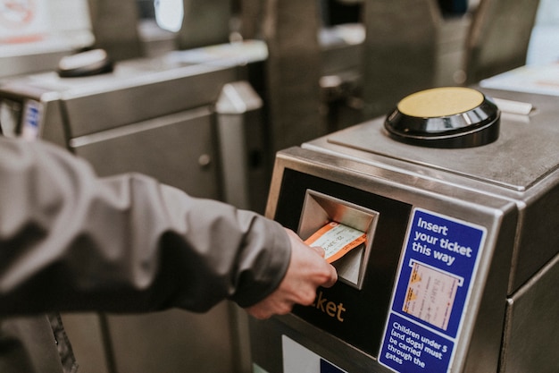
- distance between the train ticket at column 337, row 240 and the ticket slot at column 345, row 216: 3cm
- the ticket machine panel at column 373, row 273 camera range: 78cm
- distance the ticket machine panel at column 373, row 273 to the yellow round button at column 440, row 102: 23cm
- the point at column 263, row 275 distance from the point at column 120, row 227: 14cm
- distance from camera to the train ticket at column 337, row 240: 81cm
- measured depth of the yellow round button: 89cm
